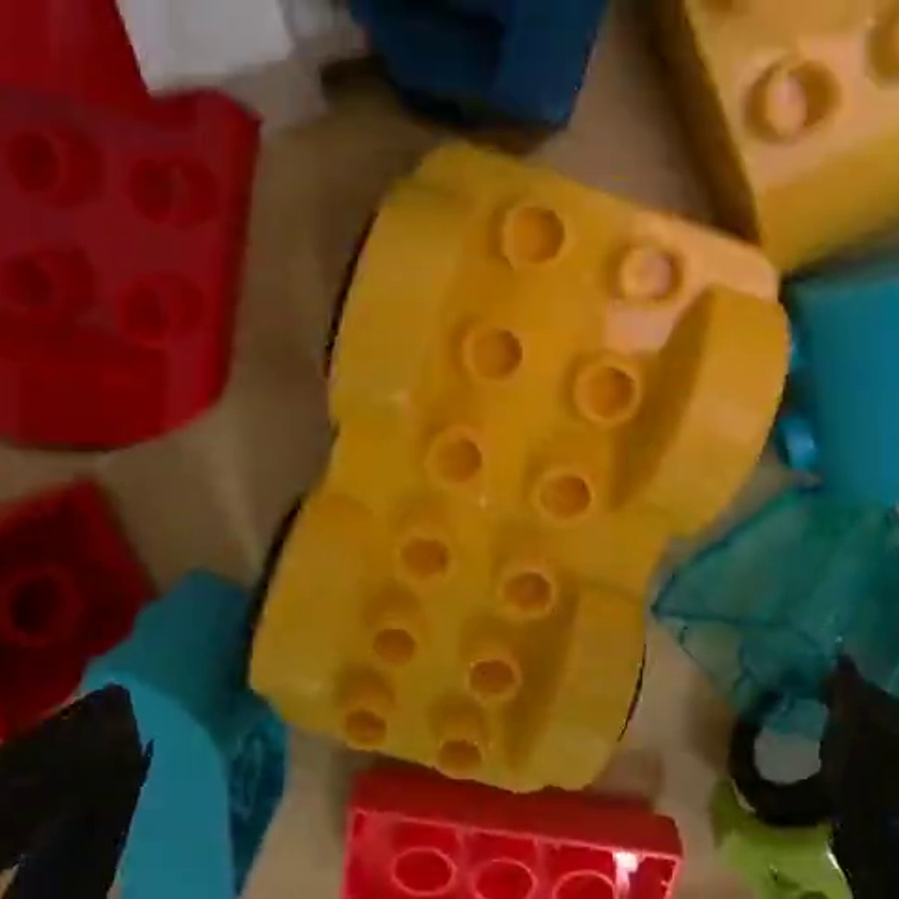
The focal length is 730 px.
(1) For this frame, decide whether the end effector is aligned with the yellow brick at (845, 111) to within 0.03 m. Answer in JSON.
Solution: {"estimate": false}
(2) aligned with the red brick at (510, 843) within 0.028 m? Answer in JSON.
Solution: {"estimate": false}
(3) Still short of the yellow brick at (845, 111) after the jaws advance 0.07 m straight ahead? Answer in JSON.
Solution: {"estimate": false}
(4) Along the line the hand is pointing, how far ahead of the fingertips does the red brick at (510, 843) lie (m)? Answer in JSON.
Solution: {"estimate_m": 0.024}
